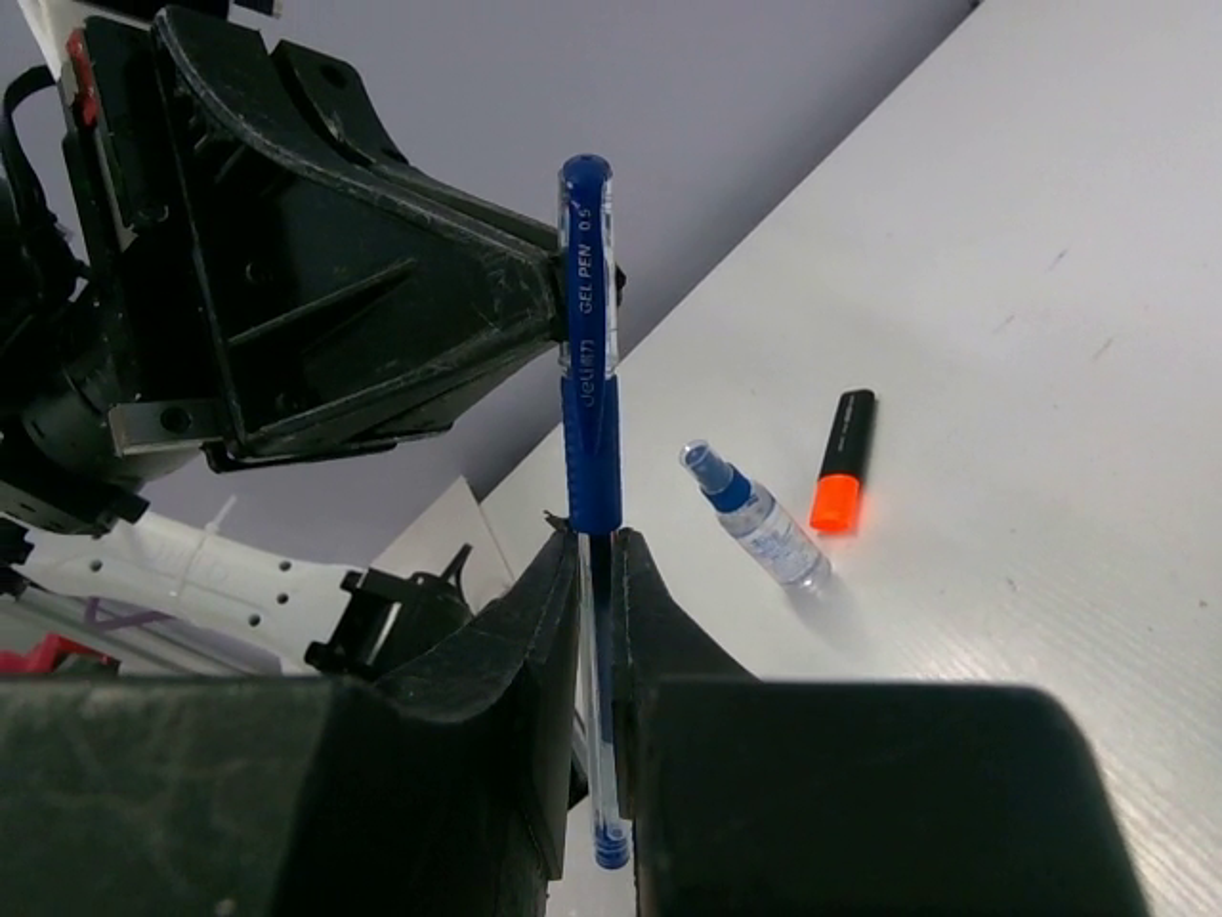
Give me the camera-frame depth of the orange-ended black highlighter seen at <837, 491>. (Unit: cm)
around 45.4 cm
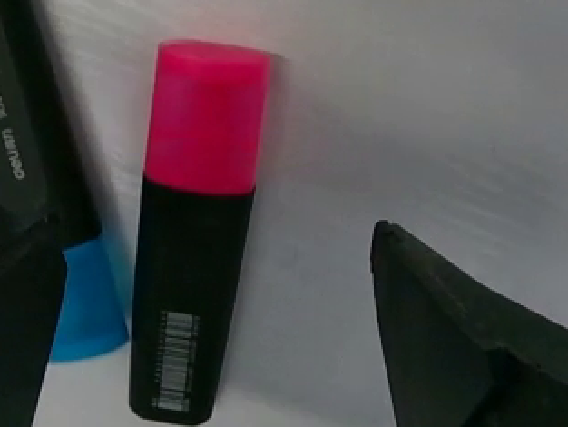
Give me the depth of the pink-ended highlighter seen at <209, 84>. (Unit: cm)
around 15.7 cm
